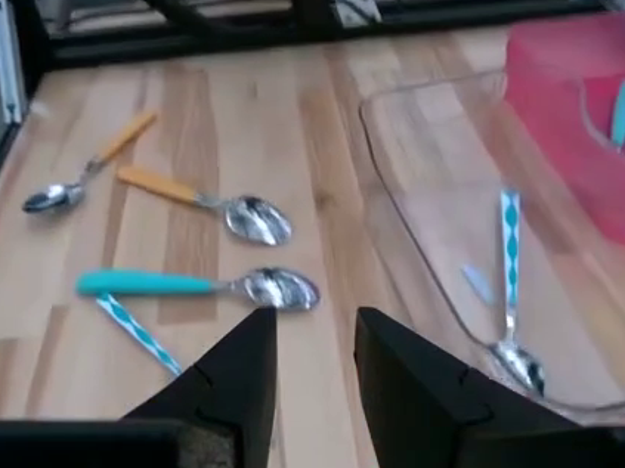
### In this image, is point column 279, row 132 over 90 centimetres away from the camera? (yes/no)
no

### Point column 158, row 399 and point column 204, row 273: distance?
32.9 centimetres

### Which has the larger distance to the camera, point column 339, row 337 or point column 469, row 53?
point column 469, row 53

### Please report the distance between the lens and point column 158, row 399.
6.4 centimetres

### the depth at point column 554, row 331?
35.4 centimetres

### Let me know the depth of point column 204, row 273.
38.6 centimetres

### What is the distance between the camera and point column 188, row 245?
40.7 centimetres

